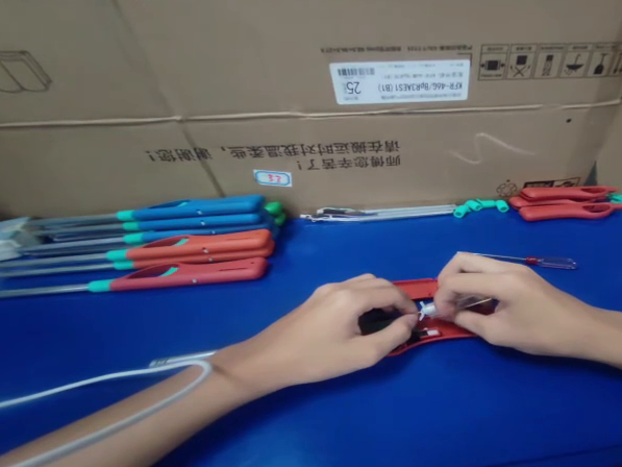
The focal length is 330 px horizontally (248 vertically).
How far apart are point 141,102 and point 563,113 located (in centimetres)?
45.9

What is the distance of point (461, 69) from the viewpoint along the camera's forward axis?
33.3 centimetres

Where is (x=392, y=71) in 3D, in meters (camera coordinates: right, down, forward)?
(0.083, -0.218, 0.347)

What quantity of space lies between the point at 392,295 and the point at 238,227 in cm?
24.6

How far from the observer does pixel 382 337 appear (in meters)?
0.216

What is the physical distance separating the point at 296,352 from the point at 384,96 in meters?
0.341

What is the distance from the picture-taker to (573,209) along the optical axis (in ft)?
1.205

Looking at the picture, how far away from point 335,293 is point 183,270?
0.719 feet

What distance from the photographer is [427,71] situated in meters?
0.342

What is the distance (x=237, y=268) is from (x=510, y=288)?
0.271 m

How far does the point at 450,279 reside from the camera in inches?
8.13

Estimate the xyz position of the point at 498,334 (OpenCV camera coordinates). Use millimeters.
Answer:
(120, 89, 192)

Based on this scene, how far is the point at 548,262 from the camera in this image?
0.290 metres

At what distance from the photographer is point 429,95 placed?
35.6 cm

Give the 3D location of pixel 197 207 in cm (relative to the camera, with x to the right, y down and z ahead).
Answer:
(-11.5, -3.5, 42.8)

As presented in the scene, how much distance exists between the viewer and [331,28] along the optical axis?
0.332 metres

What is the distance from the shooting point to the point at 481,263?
0.216 m
